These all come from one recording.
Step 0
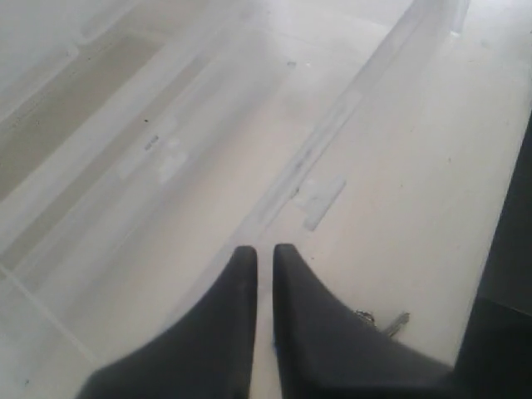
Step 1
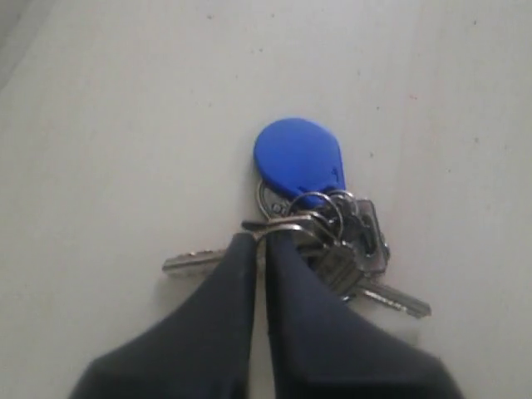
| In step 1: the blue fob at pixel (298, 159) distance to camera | 14 cm |
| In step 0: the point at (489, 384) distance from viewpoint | 22 cm |
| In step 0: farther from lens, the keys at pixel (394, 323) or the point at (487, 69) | the point at (487, 69) |
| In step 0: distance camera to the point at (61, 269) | 33 cm |
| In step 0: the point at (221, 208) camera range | 33 cm |
